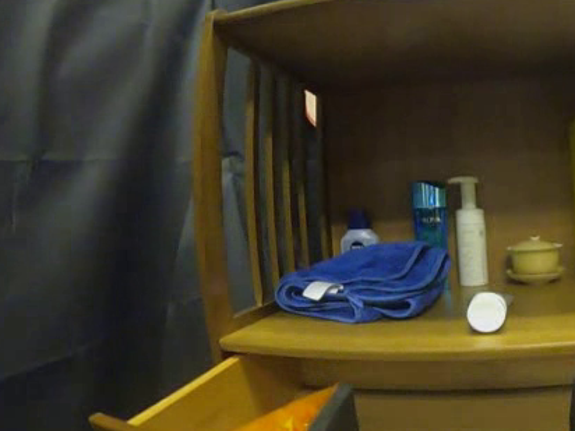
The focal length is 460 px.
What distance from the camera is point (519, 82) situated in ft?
2.072

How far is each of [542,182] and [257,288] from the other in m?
0.457

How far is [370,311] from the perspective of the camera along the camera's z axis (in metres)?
0.477

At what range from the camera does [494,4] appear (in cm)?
39.4

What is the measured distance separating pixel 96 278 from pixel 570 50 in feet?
3.191

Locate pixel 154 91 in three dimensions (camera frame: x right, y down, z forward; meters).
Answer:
(-0.346, -0.329, 1.054)

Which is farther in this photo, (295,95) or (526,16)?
(295,95)

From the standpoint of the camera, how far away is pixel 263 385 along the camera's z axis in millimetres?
480

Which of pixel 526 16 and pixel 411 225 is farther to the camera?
pixel 411 225

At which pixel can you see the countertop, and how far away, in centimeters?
[395,334], 42.7 centimeters

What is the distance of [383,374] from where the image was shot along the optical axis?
0.504 m

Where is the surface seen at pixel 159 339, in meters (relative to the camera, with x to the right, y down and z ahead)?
(-0.333, 0.332, 1.060)

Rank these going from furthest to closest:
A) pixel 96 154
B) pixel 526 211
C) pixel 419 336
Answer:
pixel 96 154 → pixel 526 211 → pixel 419 336

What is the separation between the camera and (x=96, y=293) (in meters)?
0.907

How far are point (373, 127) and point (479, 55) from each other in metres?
0.233

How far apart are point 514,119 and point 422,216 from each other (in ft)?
0.771

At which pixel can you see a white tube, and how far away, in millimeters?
[487, 311], 377 millimeters

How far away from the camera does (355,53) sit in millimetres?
562

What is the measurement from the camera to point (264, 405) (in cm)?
47.5
